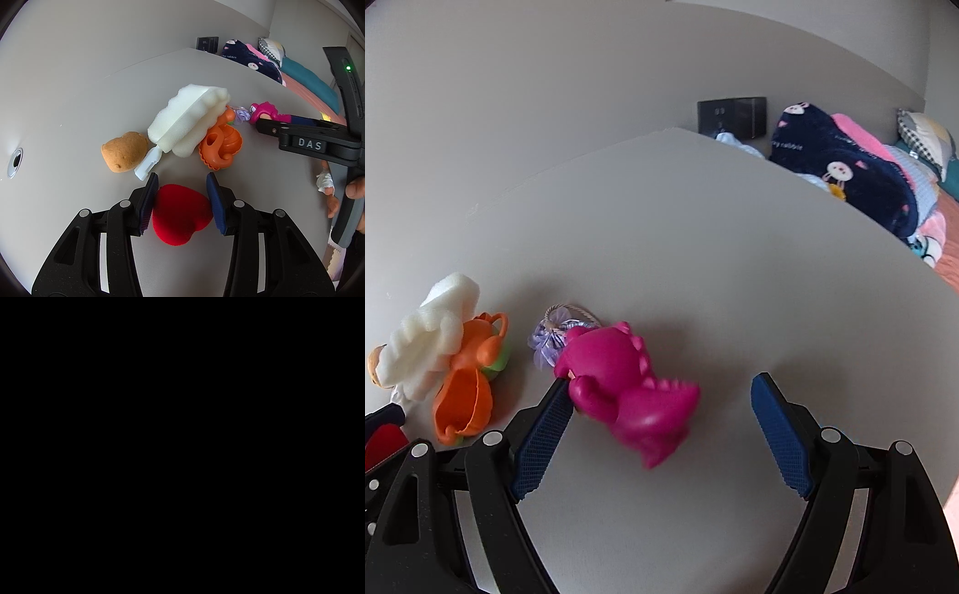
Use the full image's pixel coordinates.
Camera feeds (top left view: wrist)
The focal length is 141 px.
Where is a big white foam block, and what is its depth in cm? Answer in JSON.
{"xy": [186, 121], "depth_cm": 10.9}
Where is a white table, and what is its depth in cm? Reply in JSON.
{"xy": [68, 114], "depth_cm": 17.7}
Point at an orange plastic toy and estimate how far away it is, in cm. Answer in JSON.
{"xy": [219, 146], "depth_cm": 12.8}
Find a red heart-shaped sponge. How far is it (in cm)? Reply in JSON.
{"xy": [180, 216], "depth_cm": 8.7}
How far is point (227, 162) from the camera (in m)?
0.127
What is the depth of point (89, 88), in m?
0.223
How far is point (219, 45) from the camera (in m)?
0.552
